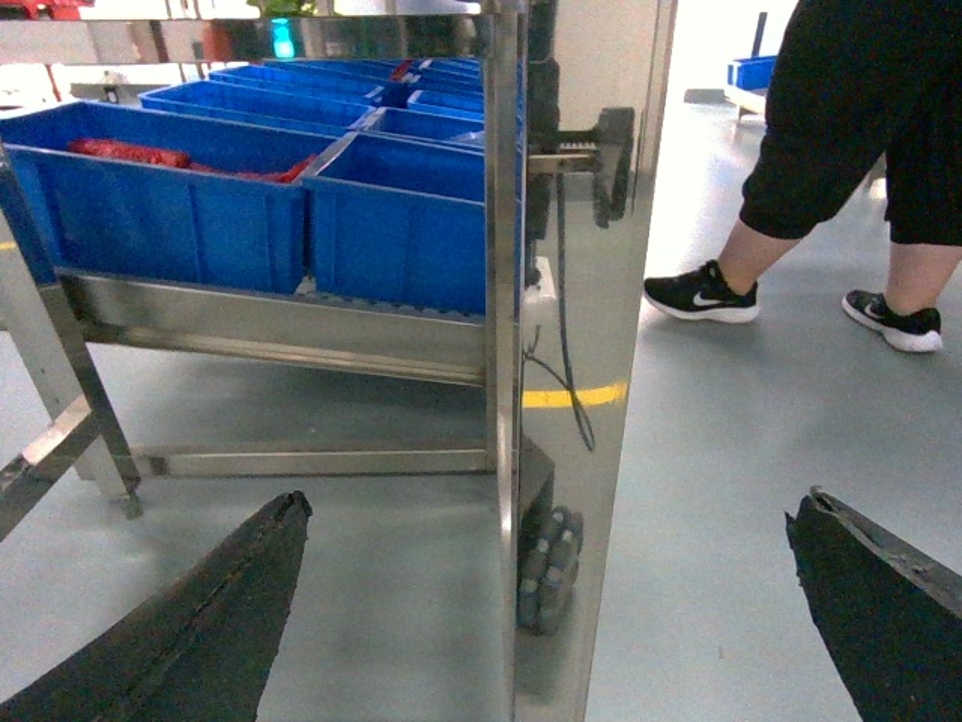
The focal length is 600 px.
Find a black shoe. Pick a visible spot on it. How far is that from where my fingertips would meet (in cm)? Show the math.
Where the fingertips would meet: pixel (543, 511), depth: about 10.1 cm
Black shoe: pixel (699, 294), depth: about 146.3 cm
Forward = object depth - fingertip depth = 146.3 - 10.1 = 136.2 cm
Right of the fingertips: about 50.2 cm
Down from the fingertips: about -22.1 cm
Straight-line distance = sqrt(forward^2 + right^2 + down^2) = sqrt(136.2^2 + 50.2^2 + (-22.1)^2) = 146.8 cm
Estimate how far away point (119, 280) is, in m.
0.831
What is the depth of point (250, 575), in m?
0.084
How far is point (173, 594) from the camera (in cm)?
7.6
